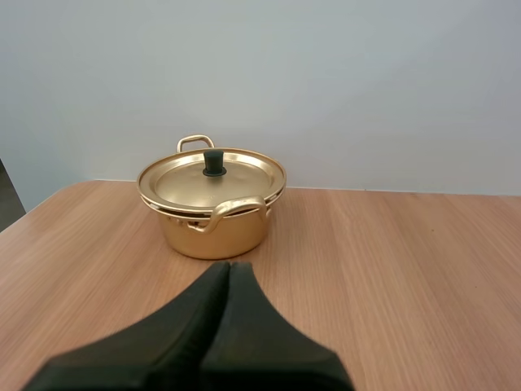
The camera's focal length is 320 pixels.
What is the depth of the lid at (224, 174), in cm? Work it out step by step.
Physical size ≈ 16.9 cm
Edges: (141, 172), (285, 177)
Size in the image = √((285 - 141)² + (177 - 172)²) = 144 px
Distance from the camera = focal length × physical size / size in the image = 320 × 16.9 / 144 = 37.6 cm
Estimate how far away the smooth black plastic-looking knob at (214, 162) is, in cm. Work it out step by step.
Physical size ≈ 2.9 cm
Edges: (214, 150), (214, 176)
Size in the image = 176 - 150 = 26 px
Distance from the camera = focal length × physical size / size in the image = 320 × 2.9 / 26 = 35.7 cm
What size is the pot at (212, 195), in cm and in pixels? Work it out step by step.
Physical size ≈ 15.7 cm
Edges: (138, 176), (269, 219)
Size in the image = √((269 - 138)² + (219 - 176)²) = 138 px
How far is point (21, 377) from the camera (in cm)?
23.3
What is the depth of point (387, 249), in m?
0.37
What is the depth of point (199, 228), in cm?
31.6
